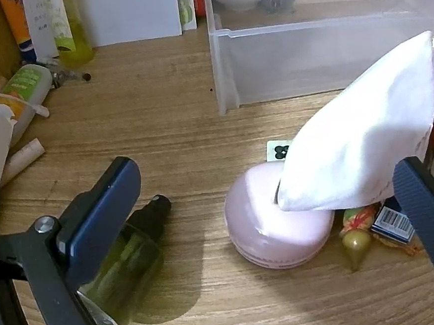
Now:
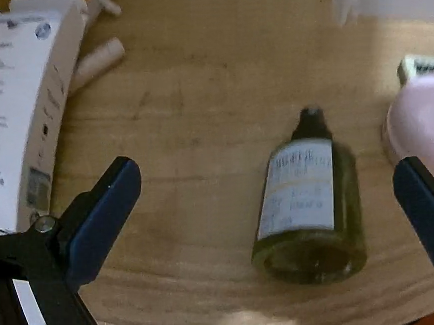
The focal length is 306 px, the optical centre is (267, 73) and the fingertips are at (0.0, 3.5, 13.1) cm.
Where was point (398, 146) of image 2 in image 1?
[231, 235]
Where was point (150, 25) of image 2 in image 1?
[67, 126]
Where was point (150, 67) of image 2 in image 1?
[60, 161]
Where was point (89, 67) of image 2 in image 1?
[18, 161]
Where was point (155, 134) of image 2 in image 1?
[56, 214]
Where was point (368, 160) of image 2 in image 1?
[215, 244]
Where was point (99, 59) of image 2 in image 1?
[24, 156]
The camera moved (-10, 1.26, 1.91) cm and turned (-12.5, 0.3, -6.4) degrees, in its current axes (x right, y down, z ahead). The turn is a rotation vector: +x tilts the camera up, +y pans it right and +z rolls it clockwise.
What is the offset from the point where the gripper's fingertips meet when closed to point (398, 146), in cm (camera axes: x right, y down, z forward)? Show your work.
Same point in image 1: (231, 235)
Lens distortion: too large to triangulate
Depth by eye ~ 15.1 cm
Right of the camera ~ 7.1 cm
Down from the camera ~ 4.0 cm
Offset = (right, down, depth) - fingertips = (7.1, 4.0, 15.1) - (0.0, 3.5, 13.1) = (7.1, 0.5, 2.0) cm
Would closing now pinch that exact spot? no
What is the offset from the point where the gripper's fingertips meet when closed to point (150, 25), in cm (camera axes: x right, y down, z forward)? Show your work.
Same point in image 1: (67, 126)
Lens distortion: too large to triangulate
Depth by eye ~ 22.3 cm
Right of the camera ~ -9.0 cm
Down from the camera ~ -3.7 cm
Offset = (right, down, depth) - fingertips = (-9.0, -3.7, 22.3) - (0.0, 3.5, 13.1) = (-9.0, -7.2, 9.2) cm
Would closing now pinch that exact spot? no
